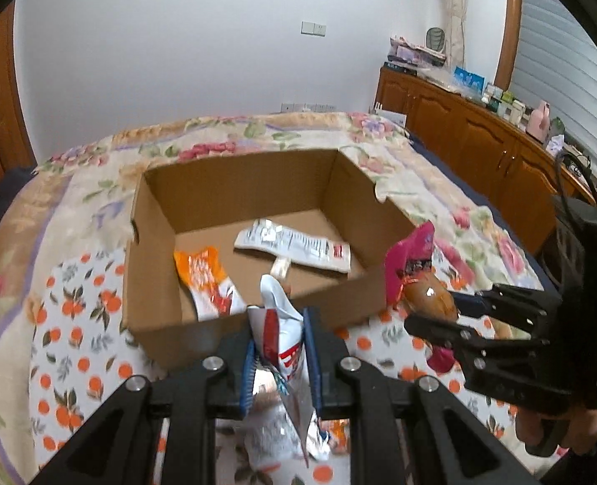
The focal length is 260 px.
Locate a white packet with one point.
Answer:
(295, 245)

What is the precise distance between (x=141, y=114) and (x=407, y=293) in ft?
5.638

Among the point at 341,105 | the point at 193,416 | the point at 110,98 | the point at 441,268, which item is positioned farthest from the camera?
the point at 341,105

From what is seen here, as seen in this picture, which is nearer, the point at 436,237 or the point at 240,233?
the point at 240,233

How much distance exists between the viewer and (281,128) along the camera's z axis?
2.687 feet

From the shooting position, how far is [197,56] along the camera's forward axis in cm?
114.6

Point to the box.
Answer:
(354, 298)

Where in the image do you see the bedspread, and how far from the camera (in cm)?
[78,339], 22.9 cm

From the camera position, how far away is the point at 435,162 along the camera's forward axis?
0.847m

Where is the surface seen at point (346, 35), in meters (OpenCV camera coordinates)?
(0.353, -1.437, 1.329)

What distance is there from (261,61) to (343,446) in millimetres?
1780

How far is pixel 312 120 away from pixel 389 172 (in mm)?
370

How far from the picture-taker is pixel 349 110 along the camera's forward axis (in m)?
1.797

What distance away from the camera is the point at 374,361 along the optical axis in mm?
283

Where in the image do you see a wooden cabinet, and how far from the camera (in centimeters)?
(475, 139), 108.2 centimeters

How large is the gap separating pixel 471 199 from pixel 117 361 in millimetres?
944

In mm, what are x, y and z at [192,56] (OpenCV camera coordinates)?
(-605, -1115, 1130)

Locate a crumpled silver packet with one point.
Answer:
(283, 339)

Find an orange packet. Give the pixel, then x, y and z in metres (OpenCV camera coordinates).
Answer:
[204, 277], at (-0.124, 0.046, 0.321)

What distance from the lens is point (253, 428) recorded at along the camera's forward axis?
0.199 meters

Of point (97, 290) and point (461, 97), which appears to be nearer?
point (97, 290)

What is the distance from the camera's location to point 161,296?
241mm

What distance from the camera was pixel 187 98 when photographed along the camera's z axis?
4.308 ft
